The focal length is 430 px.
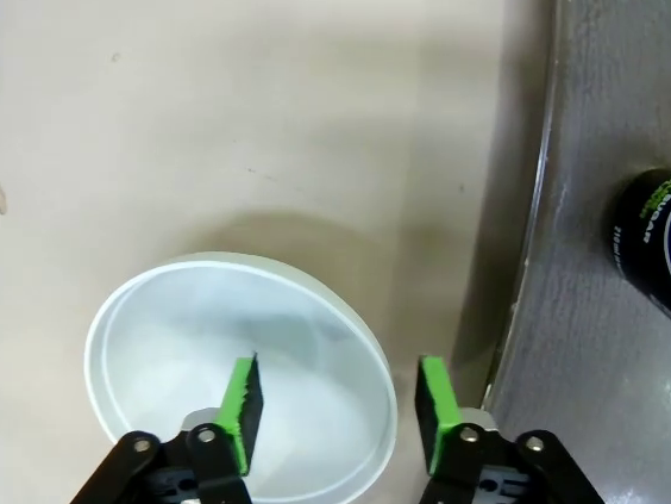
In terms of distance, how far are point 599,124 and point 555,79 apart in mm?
25

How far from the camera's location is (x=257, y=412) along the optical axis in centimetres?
13.1

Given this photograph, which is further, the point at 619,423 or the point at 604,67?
the point at 619,423

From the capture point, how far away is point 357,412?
0.514ft

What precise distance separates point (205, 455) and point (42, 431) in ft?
0.71

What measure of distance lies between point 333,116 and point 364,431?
11.6 centimetres

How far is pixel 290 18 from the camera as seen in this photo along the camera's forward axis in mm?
141

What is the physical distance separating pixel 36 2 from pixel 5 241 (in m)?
0.12

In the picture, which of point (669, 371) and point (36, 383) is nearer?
point (669, 371)

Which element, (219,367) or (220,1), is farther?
(219,367)

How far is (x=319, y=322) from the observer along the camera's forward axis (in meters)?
0.16

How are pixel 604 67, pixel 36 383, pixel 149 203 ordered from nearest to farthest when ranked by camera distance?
pixel 604 67
pixel 149 203
pixel 36 383

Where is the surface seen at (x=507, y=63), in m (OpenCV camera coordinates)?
(0.064, -0.069, 0.141)

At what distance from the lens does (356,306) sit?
17.4cm

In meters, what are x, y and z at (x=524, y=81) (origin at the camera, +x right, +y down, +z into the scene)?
(0.070, -0.063, 0.142)

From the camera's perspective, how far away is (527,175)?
0.15 metres

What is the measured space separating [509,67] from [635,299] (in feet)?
0.37

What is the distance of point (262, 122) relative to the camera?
154 mm

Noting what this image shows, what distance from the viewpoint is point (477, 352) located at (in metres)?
0.18

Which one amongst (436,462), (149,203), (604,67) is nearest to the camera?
(436,462)

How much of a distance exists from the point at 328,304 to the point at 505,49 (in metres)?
0.11

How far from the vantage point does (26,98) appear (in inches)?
6.08

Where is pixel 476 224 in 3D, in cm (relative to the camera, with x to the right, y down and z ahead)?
(5.4, -1.1, 16.0)
